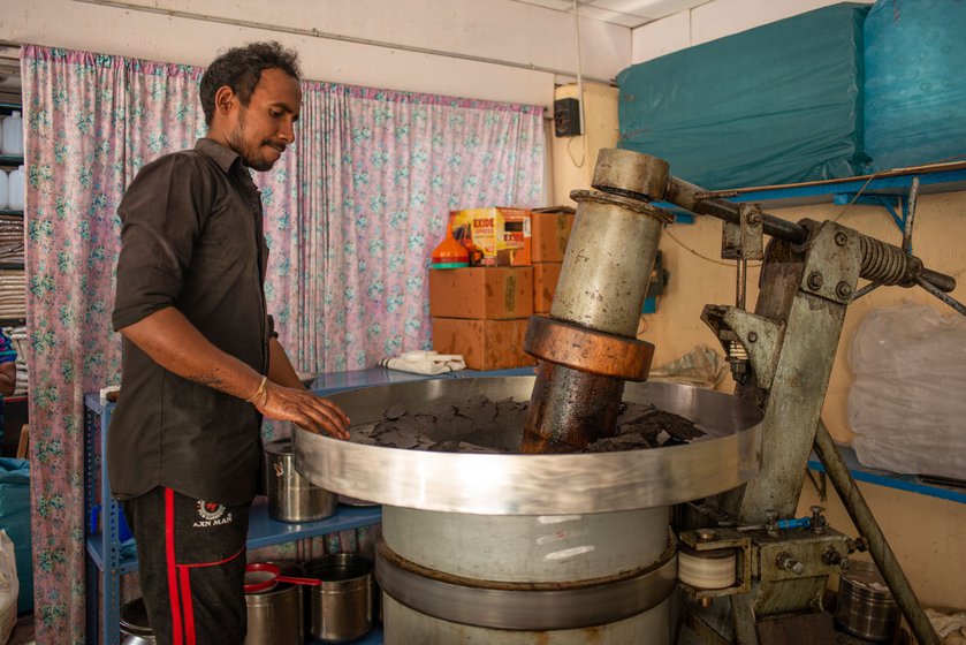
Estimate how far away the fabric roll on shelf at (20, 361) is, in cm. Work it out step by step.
Opposite edges: (12, 326), (24, 397)
True size ≈ 40.0 cm
Size in pixels = √((24 − 12)² + (397 − 326)²) = 72 px
Focal length ≈ 780 px
Distance = focal length × true size / size in pixels = 780 × 40.0 / 72 = 433.3 cm
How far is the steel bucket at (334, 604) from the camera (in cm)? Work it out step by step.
Opposite edges: (338, 553), (338, 644)
True size ≈ 39.8 cm
Size in pixels = 644 − 553 = 91 px
Distance = focal length × true size / size in pixels = 780 × 39.8 / 91 = 341.1 cm
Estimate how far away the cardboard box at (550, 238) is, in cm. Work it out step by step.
Opposite edges: (552, 206), (552, 263)
True size ≈ 30.2 cm
Size in pixels = 263 − 206 = 57 px
Distance = focal length × true size / size in pixels = 780 × 30.2 / 57 = 413.3 cm
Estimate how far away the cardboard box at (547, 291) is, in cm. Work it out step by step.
Opposite edges: (546, 262), (546, 313)
True size ≈ 27.1 cm
Size in pixels = 313 − 262 = 51 px
Distance = focal length × true size / size in pixels = 780 × 27.1 / 51 = 414.5 cm
